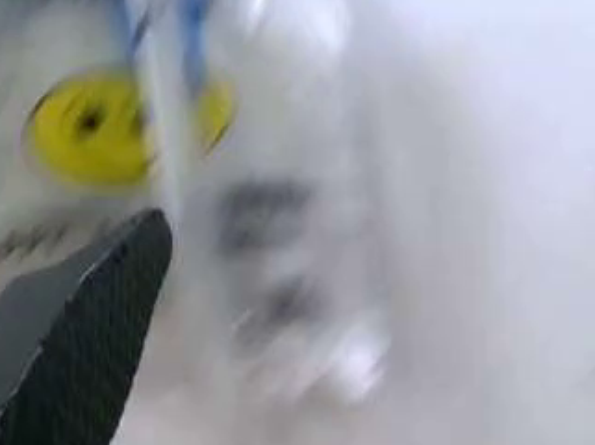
- Which is the more distant of the spot at pixel (128, 73) and the spot at pixel (412, 386)? Use a full sentence.
- Seen from the camera, of the spot at pixel (128, 73) and the spot at pixel (412, 386) the further one is the spot at pixel (412, 386).
- Distance, the spot at pixel (290, 442) to the spot at pixel (128, 73)? Use a full sentence.
- Between the spot at pixel (290, 442) and the spot at pixel (128, 73), the distance is 28.1 cm.
- Work out how far the spot at pixel (254, 245) is from the camera's viewpoint. Use a full sentence.
- Along the camera's viewing axis, the spot at pixel (254, 245) is 46.2 cm out.
- Judging from the image, how far is the spot at pixel (412, 386) from the spot at pixel (86, 121)? Use a full sentence.
- The segment joining the spot at pixel (412, 386) and the spot at pixel (86, 121) has a length of 30.3 cm.
- For this image, determine the depth of the spot at pixel (584, 104). Use a full sentence.
- The estimated depth of the spot at pixel (584, 104) from the camera is 42.2 cm.
- Answer this for the image: the spot at pixel (245, 110) closer to the camera than the spot at pixel (290, 442)?
- yes
- 91 cm — is the spot at pixel (86, 121) closer than that to the camera?
- yes
- Straight-line distance, the spot at pixel (254, 245) to the spot at pixel (245, 110)? Use a full sentence.
- Going straight from the spot at pixel (254, 245) to the spot at pixel (245, 110) covers 7.9 cm.
